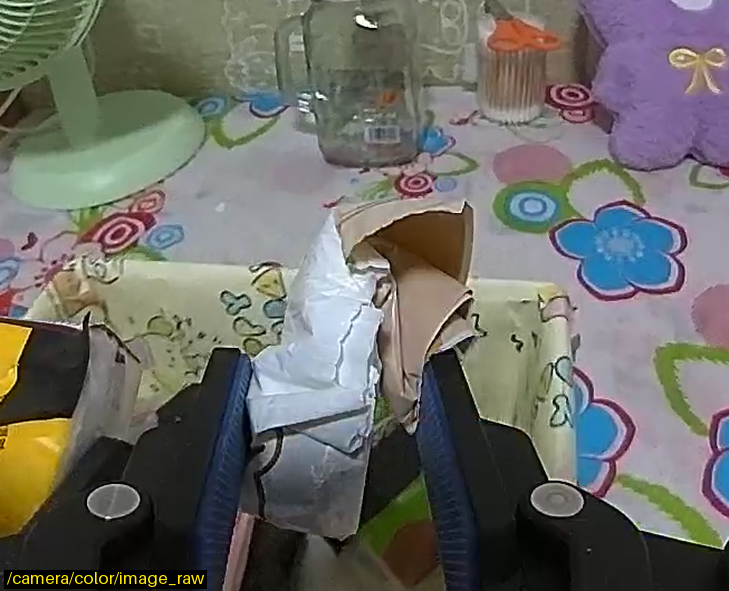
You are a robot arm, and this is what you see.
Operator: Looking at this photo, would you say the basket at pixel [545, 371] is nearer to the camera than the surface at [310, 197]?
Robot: yes
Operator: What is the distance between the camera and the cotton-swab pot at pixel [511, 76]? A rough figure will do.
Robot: about 0.48 m
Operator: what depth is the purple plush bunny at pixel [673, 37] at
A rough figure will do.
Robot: about 0.41 m
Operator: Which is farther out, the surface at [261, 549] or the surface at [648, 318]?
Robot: the surface at [648, 318]
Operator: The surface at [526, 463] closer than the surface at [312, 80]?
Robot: yes
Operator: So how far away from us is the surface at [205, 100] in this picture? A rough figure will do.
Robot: about 0.59 m
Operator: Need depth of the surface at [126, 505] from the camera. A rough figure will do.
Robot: about 0.08 m
